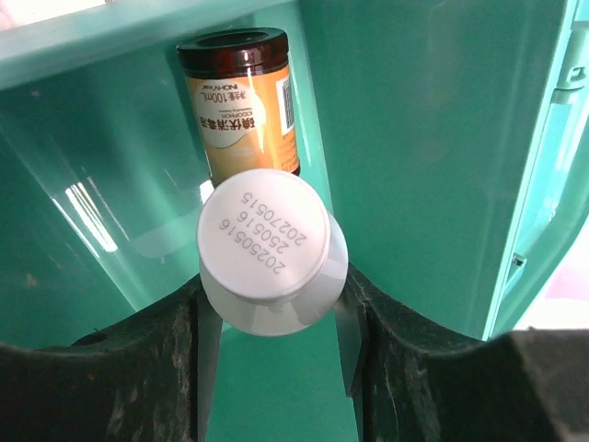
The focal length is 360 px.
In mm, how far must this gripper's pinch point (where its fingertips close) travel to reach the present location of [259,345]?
121

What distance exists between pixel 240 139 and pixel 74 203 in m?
0.086

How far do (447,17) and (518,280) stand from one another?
0.196 metres

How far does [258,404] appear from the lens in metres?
0.218

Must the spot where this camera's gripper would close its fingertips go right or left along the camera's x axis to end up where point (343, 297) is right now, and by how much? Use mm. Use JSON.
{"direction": "right", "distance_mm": 22}

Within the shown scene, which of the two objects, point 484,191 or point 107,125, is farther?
point 107,125

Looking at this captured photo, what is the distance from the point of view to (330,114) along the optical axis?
19.5cm

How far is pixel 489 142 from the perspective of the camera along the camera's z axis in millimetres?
122

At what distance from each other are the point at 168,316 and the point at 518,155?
11.5cm

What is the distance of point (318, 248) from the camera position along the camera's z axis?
9.1 centimetres

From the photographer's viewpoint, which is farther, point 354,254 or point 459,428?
point 354,254

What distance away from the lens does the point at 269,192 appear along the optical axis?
96mm

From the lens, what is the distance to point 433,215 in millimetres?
162

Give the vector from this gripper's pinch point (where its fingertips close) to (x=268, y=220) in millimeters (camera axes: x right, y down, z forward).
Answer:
(0, -19, -56)

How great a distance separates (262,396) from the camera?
221 millimetres

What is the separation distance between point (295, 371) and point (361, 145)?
0.477ft

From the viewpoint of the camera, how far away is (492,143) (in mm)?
121

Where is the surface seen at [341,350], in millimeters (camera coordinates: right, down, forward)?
(16, 45, 128)

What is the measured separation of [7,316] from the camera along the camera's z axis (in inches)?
4.68

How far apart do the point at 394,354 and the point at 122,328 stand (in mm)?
59

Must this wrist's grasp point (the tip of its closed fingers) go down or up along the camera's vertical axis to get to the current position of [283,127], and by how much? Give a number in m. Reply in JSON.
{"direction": "up", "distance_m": 0.059}

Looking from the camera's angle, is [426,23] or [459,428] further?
[426,23]

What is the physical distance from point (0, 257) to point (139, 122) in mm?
77

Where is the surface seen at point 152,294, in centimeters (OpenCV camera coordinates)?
(-8.6, 4.3, 21.5)

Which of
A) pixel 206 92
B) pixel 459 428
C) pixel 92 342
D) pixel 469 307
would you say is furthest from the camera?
pixel 469 307

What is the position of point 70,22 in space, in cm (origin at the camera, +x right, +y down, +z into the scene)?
(-8.4, -7.5, 13.3)

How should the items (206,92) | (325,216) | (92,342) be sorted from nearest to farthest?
(92,342), (325,216), (206,92)
